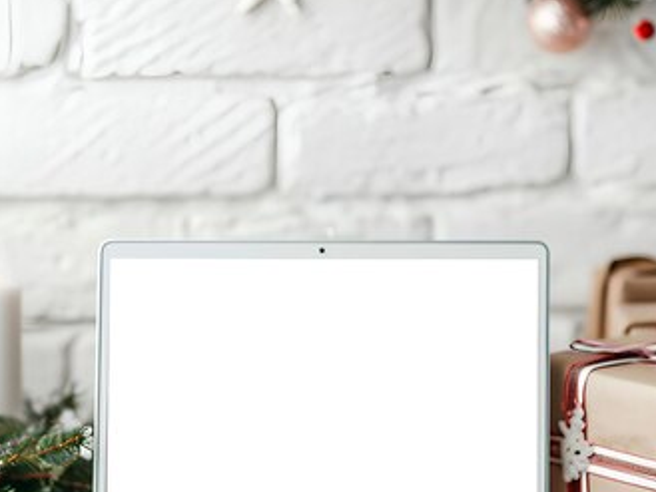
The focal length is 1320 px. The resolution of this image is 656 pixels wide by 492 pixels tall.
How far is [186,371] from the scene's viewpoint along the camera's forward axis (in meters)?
1.10

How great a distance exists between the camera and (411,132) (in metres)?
1.38

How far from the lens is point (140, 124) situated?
4.53 feet

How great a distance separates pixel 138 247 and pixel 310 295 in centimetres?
15

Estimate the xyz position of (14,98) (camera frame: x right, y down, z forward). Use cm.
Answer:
(-32, -15, 138)

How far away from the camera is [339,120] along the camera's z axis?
1.38m

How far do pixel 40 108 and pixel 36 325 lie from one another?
0.23 m

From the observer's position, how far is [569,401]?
110cm

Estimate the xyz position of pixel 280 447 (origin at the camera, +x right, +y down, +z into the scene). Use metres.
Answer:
(-0.04, 0.17, 1.09)

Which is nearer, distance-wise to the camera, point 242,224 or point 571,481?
point 571,481

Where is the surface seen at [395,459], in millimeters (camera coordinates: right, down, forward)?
(56, 176, 1084)

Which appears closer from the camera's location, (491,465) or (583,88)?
(491,465)

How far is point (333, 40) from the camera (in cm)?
137

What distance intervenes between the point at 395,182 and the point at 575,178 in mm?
191

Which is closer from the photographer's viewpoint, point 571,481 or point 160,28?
point 571,481

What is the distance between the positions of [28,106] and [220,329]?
0.41 meters

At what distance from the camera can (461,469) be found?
3.55 ft

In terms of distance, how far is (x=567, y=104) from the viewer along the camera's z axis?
4.55 ft

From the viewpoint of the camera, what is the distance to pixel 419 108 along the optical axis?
1379 mm

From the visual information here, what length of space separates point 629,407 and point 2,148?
707mm

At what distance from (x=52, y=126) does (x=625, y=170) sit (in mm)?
601
